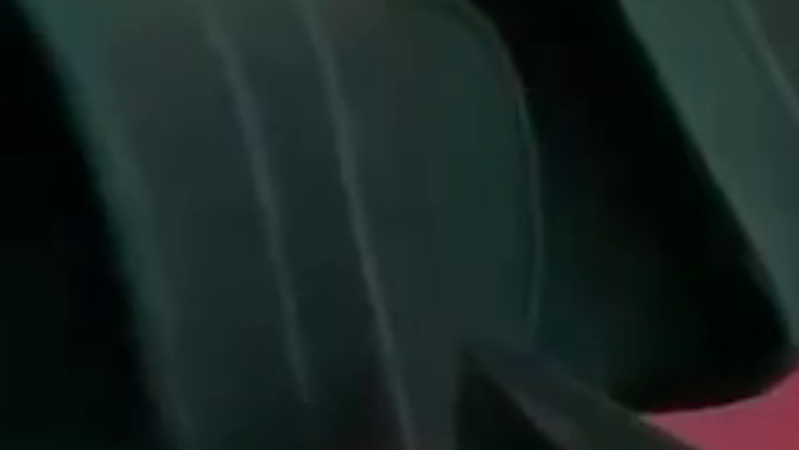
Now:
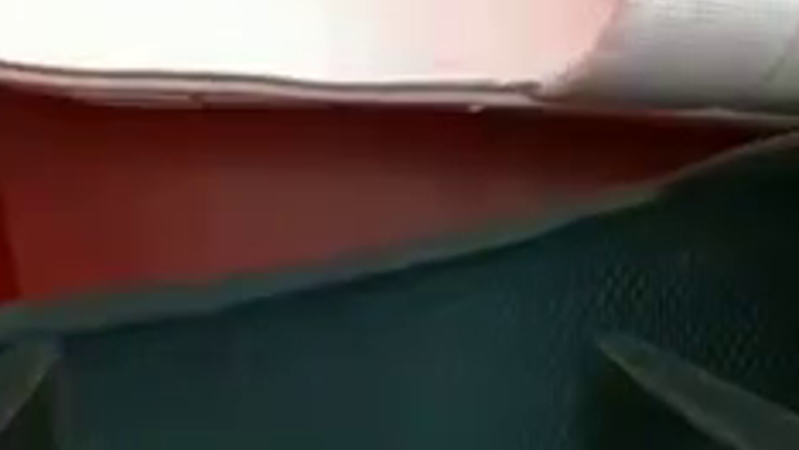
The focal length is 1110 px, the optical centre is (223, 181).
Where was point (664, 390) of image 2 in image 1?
on the gripper
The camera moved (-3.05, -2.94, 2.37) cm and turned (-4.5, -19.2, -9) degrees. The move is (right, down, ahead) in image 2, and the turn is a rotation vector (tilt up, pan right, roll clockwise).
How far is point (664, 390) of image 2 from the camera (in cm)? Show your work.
Match in image 1: it moves with the camera, so can't triangulate
Depth: about 8.9 cm
